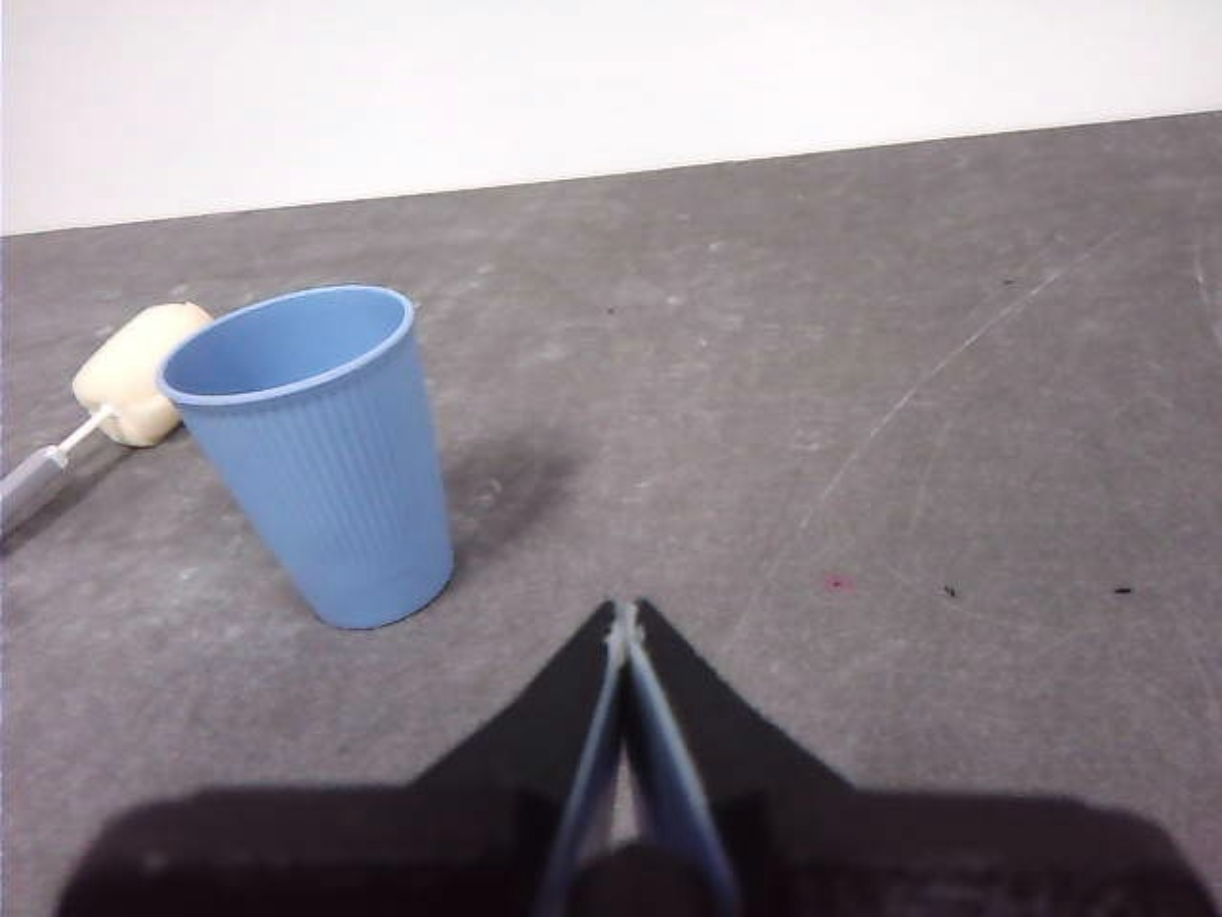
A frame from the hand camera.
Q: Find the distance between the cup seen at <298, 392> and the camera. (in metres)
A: 0.256 m.
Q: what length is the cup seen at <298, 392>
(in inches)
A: 4.8 in.
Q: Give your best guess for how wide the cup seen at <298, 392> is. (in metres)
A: 0.072 m.
